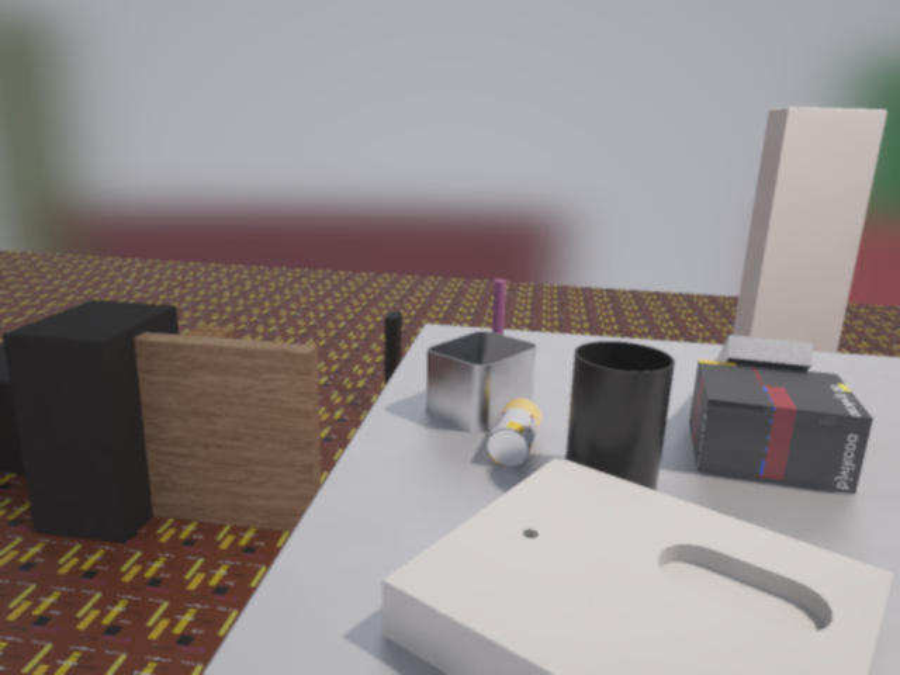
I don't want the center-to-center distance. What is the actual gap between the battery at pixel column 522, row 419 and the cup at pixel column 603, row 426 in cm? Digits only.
2.1

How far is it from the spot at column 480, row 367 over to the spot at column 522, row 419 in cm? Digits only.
4.7

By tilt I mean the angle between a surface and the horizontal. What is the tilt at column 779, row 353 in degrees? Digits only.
54

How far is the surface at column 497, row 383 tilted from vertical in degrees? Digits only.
0

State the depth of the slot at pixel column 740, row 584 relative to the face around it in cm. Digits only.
0.9

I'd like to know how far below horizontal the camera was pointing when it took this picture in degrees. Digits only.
17

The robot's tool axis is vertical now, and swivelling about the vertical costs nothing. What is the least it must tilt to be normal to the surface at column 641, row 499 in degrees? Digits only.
0

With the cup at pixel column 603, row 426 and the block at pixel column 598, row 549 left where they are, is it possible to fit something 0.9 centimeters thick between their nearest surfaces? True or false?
true

